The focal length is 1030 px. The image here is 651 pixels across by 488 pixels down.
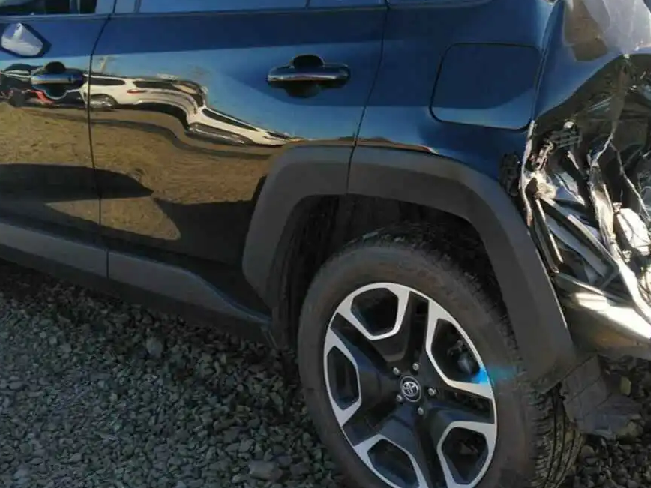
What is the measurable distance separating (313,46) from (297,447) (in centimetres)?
139

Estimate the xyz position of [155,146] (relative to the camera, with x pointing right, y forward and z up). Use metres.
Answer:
(-0.55, 3.38, 0.32)

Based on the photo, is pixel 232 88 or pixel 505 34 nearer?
pixel 505 34

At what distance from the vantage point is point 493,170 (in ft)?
8.17

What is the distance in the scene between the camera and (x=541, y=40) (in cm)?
248

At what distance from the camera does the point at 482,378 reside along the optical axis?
8.88ft

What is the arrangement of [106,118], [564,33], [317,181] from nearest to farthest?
[564,33] < [317,181] < [106,118]

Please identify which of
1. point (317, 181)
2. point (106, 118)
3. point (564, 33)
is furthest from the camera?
point (106, 118)

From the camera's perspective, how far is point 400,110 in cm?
268

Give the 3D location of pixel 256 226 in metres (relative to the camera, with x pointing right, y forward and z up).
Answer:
(-0.21, 3.13, 0.05)

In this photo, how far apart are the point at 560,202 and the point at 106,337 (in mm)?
2437

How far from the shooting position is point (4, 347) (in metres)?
4.38

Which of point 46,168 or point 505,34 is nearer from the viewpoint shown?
point 505,34

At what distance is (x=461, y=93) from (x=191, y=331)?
215cm

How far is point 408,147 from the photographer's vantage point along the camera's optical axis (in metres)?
2.65

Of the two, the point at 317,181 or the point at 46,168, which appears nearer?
the point at 317,181

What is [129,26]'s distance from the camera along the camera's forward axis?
3483 mm

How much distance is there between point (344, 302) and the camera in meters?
2.96

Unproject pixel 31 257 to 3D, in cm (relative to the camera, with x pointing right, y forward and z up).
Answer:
(-115, 414, -5)

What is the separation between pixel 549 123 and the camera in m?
2.45

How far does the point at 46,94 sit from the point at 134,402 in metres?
1.17

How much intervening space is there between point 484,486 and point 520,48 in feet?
3.86

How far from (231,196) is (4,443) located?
1262mm
